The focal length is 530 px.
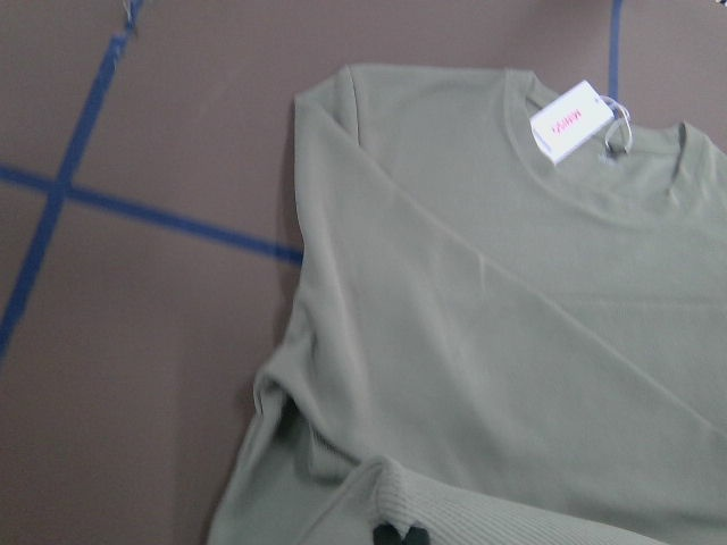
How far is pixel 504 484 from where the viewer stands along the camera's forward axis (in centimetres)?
34.2

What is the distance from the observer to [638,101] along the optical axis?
487 millimetres

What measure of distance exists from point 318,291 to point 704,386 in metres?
0.308

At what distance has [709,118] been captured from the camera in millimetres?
505

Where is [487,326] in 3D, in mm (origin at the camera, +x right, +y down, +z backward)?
(87, 36, -371)

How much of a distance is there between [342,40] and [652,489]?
40.8cm

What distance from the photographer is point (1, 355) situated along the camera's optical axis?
296 mm

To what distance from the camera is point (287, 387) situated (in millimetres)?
322

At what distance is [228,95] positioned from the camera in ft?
1.251

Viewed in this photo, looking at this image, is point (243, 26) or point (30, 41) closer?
point (30, 41)

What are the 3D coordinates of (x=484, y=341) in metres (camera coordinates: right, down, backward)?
(0.083, 0.046, -0.366)

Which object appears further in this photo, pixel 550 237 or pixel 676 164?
pixel 676 164

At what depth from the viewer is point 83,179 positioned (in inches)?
13.24

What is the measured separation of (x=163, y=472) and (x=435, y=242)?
0.230 m

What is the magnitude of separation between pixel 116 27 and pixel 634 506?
19.48 inches

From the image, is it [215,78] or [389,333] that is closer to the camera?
[389,333]

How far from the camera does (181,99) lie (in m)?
0.371

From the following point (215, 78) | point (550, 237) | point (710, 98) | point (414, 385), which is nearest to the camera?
point (414, 385)

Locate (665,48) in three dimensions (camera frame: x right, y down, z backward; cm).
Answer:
(29.7, -22.5, -52.0)

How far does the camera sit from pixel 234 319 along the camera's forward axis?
0.335 m

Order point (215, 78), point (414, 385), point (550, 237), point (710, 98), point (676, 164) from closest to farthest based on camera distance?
point (414, 385), point (215, 78), point (550, 237), point (676, 164), point (710, 98)

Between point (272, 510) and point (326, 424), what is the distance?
57 mm

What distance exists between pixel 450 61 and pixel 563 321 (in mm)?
233
